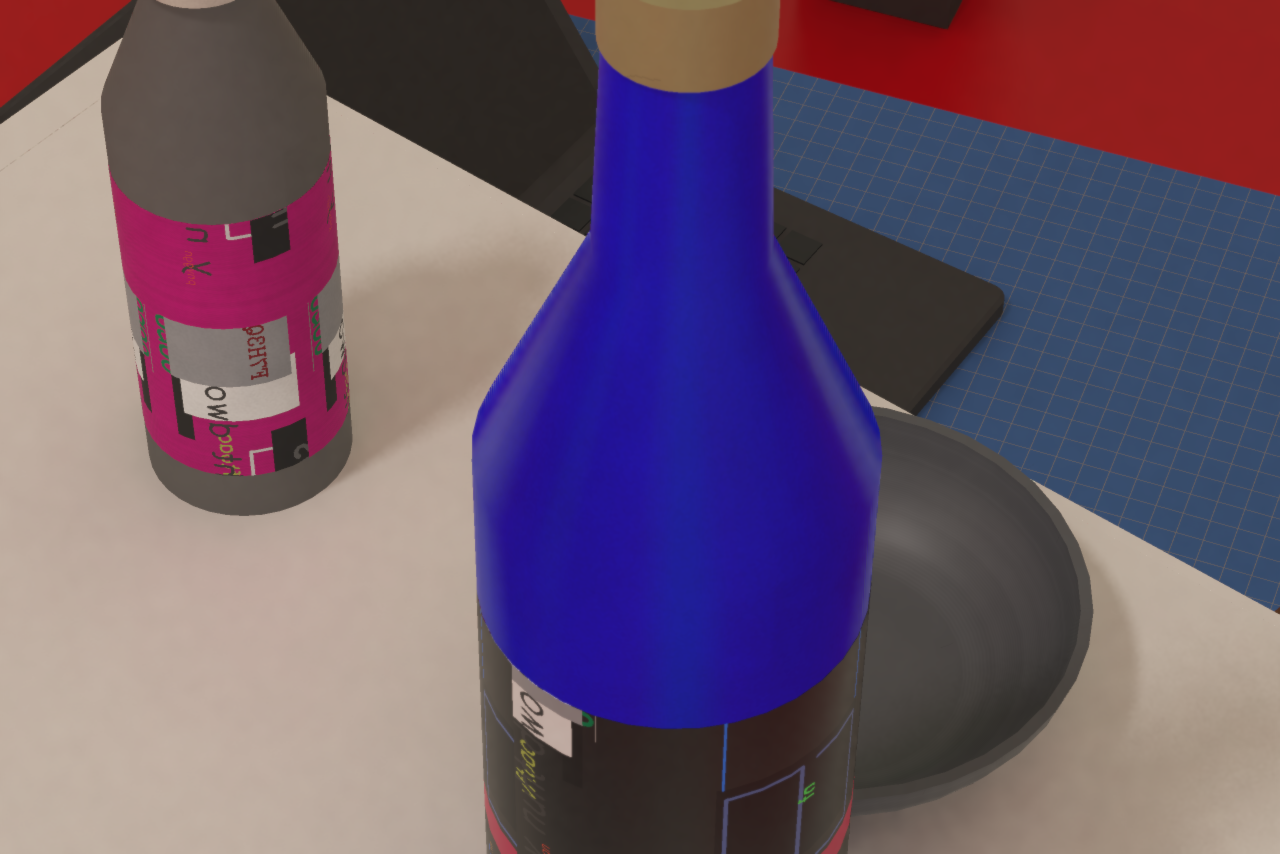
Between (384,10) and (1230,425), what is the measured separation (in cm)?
40.8

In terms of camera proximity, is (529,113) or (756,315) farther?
(529,113)

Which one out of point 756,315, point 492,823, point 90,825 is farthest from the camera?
point 90,825

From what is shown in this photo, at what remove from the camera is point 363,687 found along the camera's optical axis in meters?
0.82

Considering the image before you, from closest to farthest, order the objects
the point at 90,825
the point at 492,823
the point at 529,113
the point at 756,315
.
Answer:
the point at 756,315 < the point at 492,823 < the point at 90,825 < the point at 529,113

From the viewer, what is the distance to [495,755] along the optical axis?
0.66 meters

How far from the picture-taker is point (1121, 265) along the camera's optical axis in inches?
59.66

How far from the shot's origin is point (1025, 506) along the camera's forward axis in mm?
827

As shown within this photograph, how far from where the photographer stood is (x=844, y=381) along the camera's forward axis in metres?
0.61

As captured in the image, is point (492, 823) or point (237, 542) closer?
point (492, 823)

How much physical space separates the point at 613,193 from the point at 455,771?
0.27 meters

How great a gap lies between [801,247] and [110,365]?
644mm

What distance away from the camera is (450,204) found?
943 millimetres

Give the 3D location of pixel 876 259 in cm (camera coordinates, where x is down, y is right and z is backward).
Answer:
(-7.5, 10.5, -149.9)

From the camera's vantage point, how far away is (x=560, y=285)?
59.6cm

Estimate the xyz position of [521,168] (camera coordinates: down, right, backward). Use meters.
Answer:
(-0.116, -0.053, -1.515)

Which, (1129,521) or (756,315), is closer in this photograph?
(756,315)

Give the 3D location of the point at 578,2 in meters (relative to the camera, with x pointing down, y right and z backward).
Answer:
(-0.338, -0.049, -2.677)

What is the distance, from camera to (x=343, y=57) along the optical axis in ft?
4.75

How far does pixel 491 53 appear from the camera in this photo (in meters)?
1.51

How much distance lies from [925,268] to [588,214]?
15.4 cm

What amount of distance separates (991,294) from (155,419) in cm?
69.5

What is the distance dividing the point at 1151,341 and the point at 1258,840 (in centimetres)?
70.7
